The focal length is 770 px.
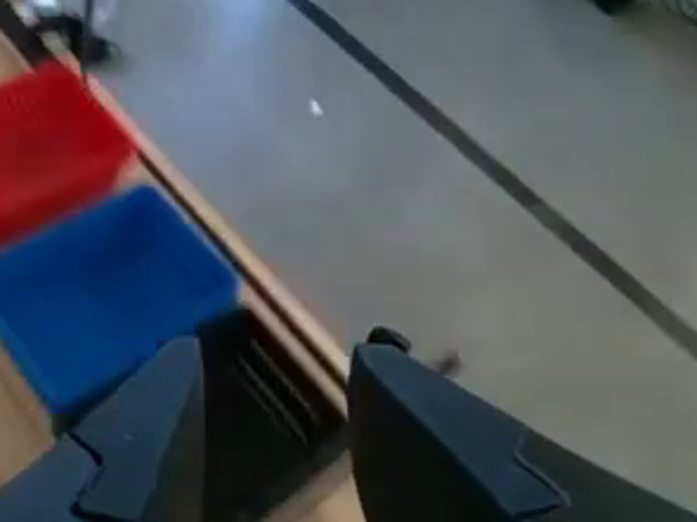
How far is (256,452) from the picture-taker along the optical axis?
21.26 inches

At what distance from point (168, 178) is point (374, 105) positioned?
1.598 meters

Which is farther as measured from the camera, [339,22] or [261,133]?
[339,22]

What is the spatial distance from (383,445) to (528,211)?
209.3cm

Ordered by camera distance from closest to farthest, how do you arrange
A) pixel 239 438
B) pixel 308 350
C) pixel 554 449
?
pixel 554 449 → pixel 239 438 → pixel 308 350

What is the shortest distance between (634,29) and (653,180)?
0.733m

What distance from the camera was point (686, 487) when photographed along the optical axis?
1.769 metres

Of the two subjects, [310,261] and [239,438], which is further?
[310,261]

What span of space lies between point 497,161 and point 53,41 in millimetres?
1610

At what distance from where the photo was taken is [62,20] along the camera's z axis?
2.543 ft

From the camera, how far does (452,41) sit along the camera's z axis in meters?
2.487

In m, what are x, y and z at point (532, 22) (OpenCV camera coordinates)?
(0.594, -0.795, 2.672)

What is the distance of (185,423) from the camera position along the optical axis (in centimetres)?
7.8

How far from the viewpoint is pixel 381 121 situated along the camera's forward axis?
7.127 ft

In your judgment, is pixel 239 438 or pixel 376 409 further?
pixel 239 438

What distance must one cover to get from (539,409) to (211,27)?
135.7cm

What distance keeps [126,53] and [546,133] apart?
48.25 inches

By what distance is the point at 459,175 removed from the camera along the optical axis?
213.1 centimetres

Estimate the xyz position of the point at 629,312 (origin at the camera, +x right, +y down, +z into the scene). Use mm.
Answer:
(663, 123, 2016)

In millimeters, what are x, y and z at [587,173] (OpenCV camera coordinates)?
(647, -247, 2290)

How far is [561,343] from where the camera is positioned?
6.207 feet

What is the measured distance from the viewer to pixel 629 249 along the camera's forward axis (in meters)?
2.156

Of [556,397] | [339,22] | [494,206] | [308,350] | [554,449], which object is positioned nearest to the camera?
[554,449]
